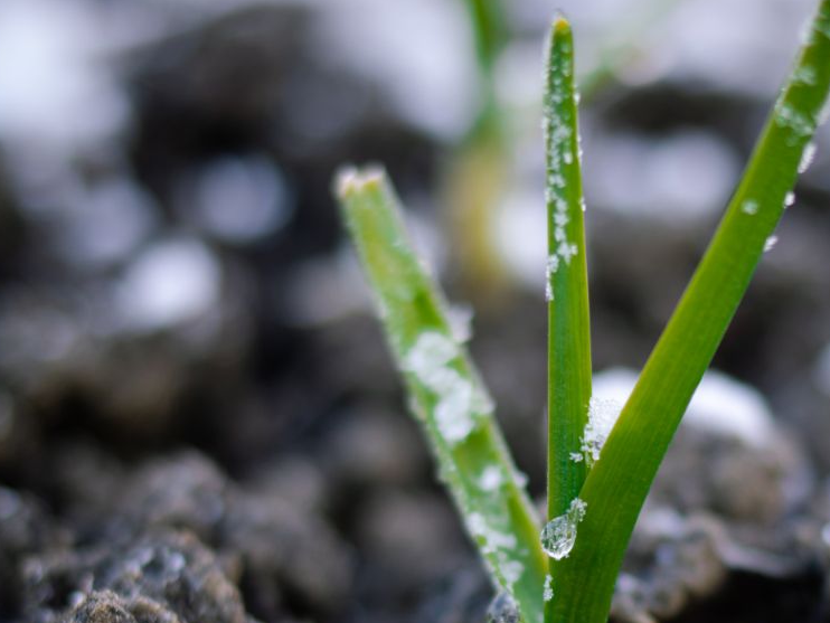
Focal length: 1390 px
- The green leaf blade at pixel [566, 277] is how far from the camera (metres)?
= 0.13
